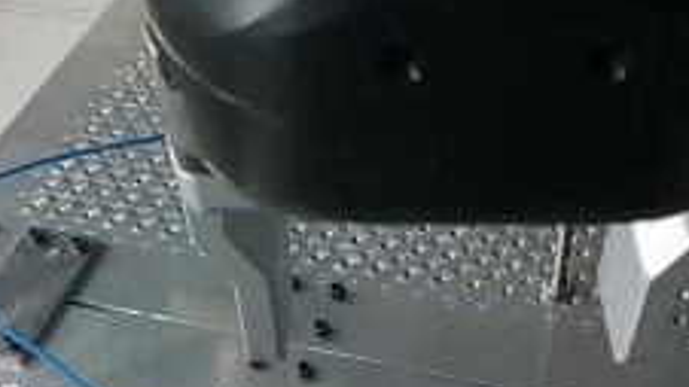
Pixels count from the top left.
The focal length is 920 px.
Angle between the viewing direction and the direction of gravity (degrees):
47°
